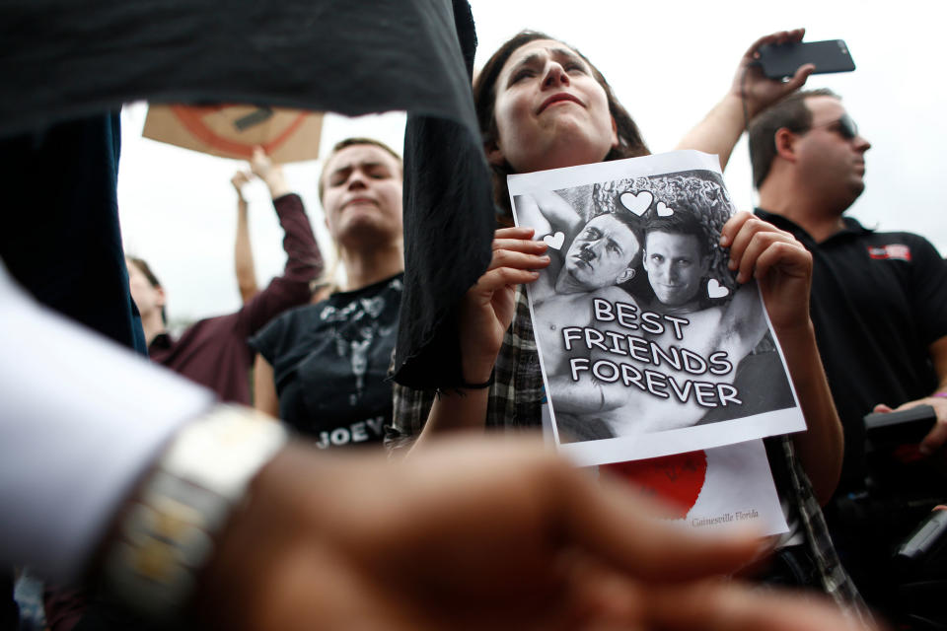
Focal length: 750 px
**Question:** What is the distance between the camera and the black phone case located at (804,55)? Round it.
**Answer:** About 94 centimetres from the camera.

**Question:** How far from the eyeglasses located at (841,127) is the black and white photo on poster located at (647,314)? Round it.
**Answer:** It comes to 112 centimetres.

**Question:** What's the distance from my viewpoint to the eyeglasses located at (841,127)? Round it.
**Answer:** It's 157 centimetres away.

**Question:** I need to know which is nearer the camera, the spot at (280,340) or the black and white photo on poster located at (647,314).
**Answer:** Closer: the black and white photo on poster located at (647,314)

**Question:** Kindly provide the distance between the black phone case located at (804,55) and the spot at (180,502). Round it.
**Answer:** ~91 centimetres

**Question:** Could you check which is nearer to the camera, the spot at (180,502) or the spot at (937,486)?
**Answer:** Going with the spot at (180,502).

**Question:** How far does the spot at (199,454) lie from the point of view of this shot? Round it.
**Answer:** 33 centimetres or so.

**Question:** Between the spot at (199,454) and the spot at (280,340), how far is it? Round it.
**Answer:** Roughly 101 centimetres in a straight line.

